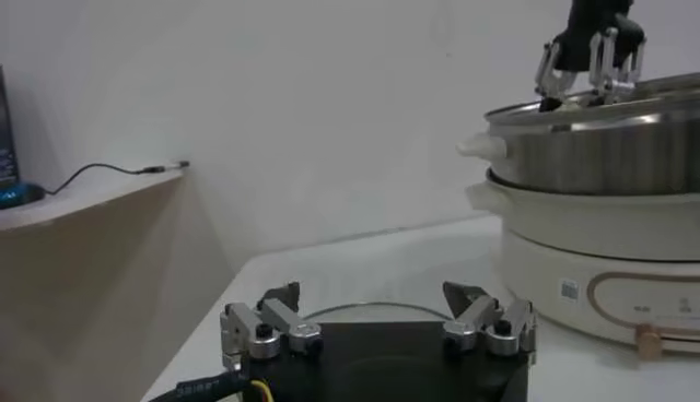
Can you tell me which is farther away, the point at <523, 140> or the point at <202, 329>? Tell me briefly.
The more distant is the point at <202, 329>.
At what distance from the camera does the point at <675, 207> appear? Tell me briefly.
Roughly 10.4 inches.
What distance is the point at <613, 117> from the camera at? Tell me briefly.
I'd say 10.6 inches.
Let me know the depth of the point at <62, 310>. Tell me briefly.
Somewhere near 31.6 inches.
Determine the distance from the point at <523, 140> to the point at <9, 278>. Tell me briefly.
Best guess: 41.2 inches.
